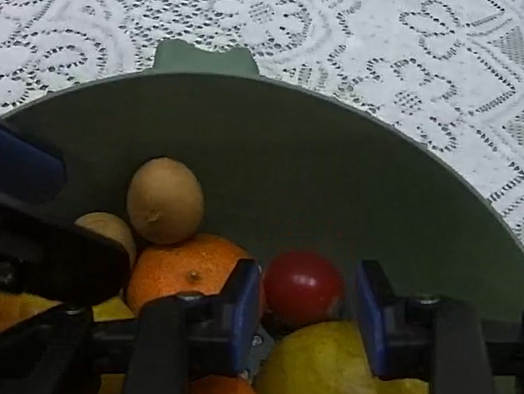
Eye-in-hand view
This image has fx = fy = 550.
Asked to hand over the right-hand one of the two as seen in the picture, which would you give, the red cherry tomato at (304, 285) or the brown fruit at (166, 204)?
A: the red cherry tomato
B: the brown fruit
A
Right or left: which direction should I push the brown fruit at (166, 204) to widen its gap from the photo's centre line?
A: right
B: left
B
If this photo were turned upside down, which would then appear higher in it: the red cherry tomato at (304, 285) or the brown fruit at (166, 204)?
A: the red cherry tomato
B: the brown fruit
A
